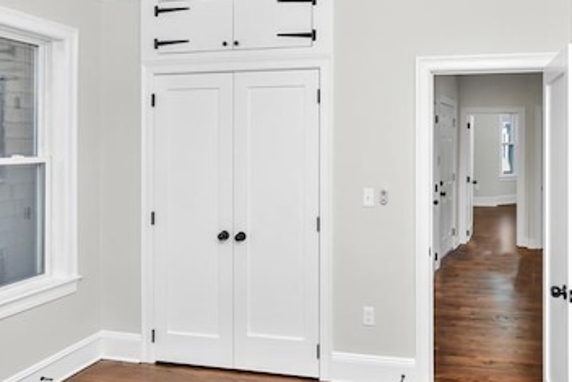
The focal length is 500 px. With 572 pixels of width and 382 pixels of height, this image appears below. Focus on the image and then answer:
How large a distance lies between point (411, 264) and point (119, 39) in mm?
2597

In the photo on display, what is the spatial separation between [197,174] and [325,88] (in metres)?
1.10

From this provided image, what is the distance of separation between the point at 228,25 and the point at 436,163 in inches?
131

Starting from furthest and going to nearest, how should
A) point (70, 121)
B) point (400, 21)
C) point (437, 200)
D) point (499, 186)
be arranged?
1. point (499, 186)
2. point (437, 200)
3. point (70, 121)
4. point (400, 21)

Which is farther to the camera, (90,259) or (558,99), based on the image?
(90,259)

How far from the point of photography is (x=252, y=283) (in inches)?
139

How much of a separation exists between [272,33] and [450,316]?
2858 millimetres

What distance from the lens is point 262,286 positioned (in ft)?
11.5

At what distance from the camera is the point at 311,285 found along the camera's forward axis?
3.35 m

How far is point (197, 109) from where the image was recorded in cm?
361

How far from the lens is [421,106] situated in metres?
3.02

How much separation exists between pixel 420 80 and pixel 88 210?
2.49 metres

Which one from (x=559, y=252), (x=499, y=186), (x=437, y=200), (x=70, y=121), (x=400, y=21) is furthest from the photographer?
(x=499, y=186)

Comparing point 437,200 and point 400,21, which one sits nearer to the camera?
point 400,21

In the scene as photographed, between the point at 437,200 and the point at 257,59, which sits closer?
the point at 257,59

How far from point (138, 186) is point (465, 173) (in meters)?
5.28

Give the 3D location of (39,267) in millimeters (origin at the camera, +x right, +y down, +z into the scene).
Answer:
(-1583, 497, 3674)

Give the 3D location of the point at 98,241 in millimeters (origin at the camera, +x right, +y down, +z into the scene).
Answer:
(-1313, 356, 3930)

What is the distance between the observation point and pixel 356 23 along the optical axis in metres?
3.14

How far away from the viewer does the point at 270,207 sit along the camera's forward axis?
11.3 feet

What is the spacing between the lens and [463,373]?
127 inches

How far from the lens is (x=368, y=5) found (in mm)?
3107

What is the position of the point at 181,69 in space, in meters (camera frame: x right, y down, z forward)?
(-0.70, -0.85, 3.62)
